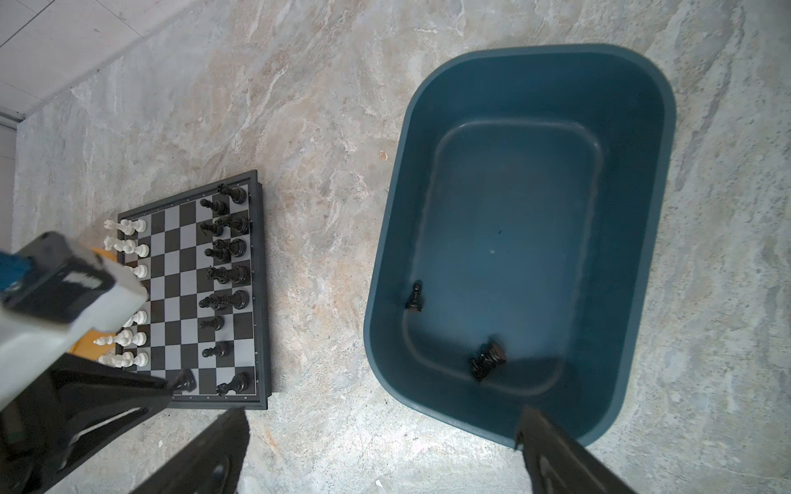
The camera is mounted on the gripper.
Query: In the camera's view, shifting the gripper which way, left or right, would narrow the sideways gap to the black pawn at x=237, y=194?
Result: left
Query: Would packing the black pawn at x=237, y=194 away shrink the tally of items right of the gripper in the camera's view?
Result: no
